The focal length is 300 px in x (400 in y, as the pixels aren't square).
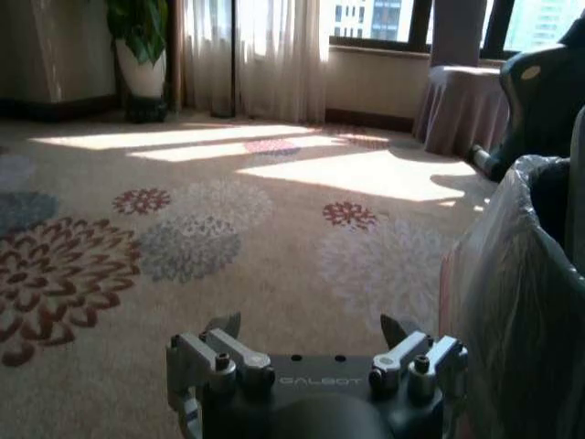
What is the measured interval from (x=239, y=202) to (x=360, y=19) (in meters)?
1.858

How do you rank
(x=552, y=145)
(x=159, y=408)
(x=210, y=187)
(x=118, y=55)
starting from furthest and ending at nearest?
(x=118, y=55)
(x=552, y=145)
(x=210, y=187)
(x=159, y=408)

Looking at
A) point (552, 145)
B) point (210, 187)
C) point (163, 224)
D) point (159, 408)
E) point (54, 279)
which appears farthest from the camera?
point (552, 145)

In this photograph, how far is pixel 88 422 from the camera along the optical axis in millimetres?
494

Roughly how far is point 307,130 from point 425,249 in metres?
1.508

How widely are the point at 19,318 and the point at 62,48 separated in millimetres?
1990

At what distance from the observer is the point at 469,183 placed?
1.590m

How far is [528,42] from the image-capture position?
2.384 m

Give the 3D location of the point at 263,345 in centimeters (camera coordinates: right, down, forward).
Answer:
(-7.1, 20.0, 64.8)

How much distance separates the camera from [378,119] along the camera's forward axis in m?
2.595

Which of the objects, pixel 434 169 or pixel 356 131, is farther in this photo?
pixel 356 131

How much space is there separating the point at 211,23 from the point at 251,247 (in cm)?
205.3

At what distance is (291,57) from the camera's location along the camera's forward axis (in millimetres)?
2371

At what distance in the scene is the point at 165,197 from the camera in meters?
1.205

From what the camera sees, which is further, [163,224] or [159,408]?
[163,224]

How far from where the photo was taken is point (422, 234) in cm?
109.8

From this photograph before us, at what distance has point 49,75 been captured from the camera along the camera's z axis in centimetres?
197.6

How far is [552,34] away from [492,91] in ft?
3.405

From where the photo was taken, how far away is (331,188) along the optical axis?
138.5 cm

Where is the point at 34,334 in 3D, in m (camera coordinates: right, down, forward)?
(-0.552, 0.177, 0.624)

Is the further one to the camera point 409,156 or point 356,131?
point 356,131

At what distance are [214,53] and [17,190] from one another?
1.736 meters

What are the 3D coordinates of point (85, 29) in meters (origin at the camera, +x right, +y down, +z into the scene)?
(-1.532, -1.049, 2.151)
